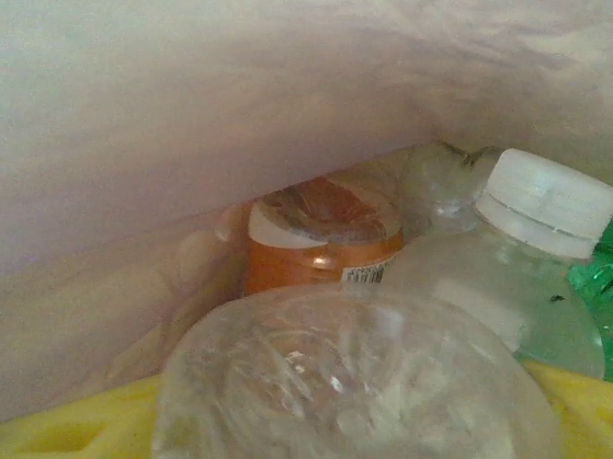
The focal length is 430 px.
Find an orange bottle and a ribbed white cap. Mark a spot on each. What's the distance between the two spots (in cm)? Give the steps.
Orange bottle: at (318, 252), depth ≈ 13.7 cm
Ribbed white cap: at (543, 208), depth ≈ 9.2 cm
Offset across the image ≈ 5.3 cm
Depth offset = 13.7 - 9.2 = 4.5 cm
Straight-line distance = √(offset across the image² + depth offset²) = √(5.3² + 4.5²) = 7.0 cm
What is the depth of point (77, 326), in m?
0.11
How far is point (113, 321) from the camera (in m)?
0.12
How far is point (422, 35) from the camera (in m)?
0.08
